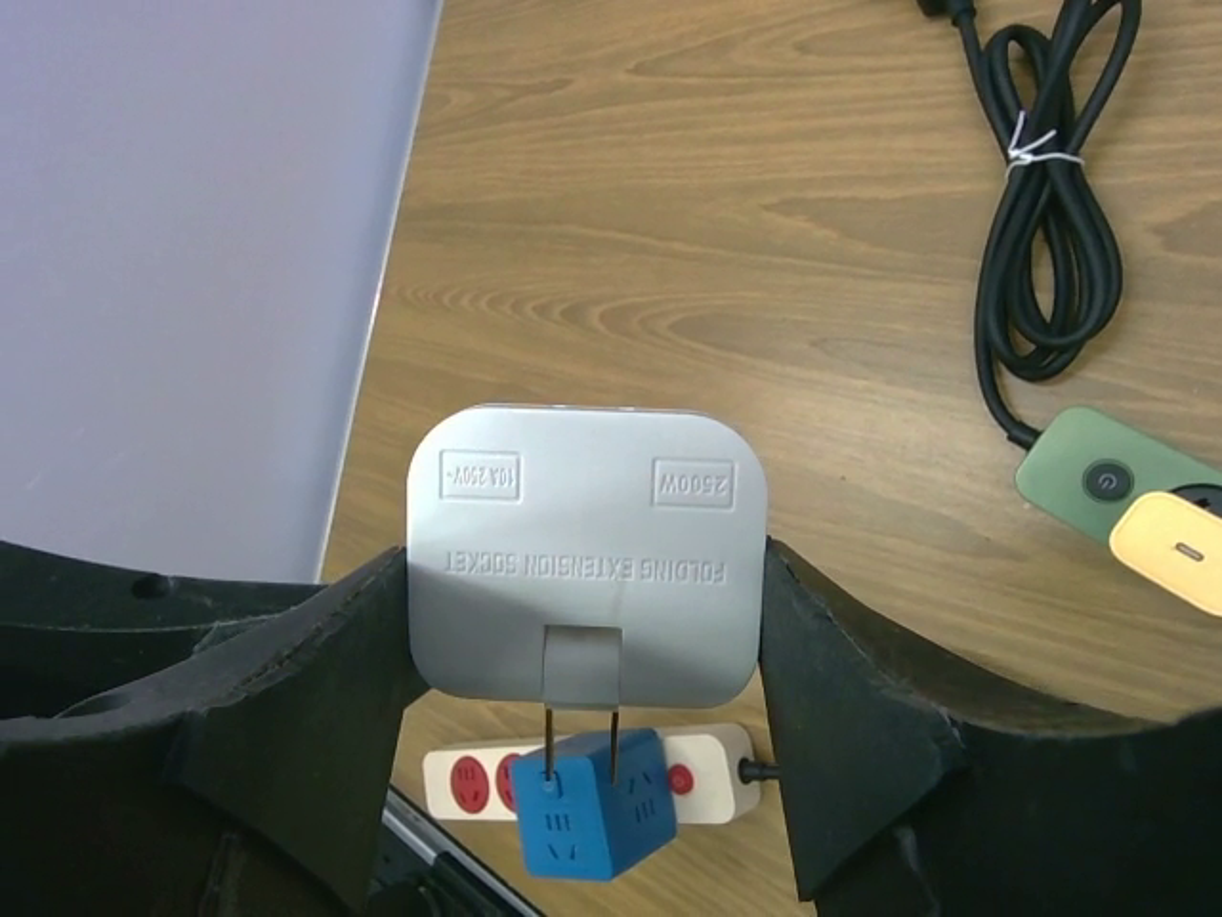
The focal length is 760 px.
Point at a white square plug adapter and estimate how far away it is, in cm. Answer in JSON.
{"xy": [587, 539], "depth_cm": 13.1}
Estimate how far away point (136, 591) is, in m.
0.167
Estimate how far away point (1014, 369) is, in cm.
33.5
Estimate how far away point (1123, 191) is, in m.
0.325
